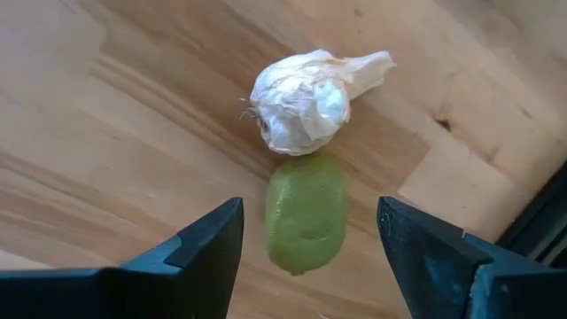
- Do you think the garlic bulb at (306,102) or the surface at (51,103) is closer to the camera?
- Going with the garlic bulb at (306,102).
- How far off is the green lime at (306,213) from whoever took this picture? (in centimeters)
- I'd estimate 12.9 centimeters.
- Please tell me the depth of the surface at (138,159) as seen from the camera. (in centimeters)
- Roughly 14.7 centimeters.
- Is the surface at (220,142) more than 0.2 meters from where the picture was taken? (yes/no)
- no
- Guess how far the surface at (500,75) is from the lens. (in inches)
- I'd estimate 6.3 inches.
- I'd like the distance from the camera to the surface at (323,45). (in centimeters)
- Looks like 14.2 centimeters.
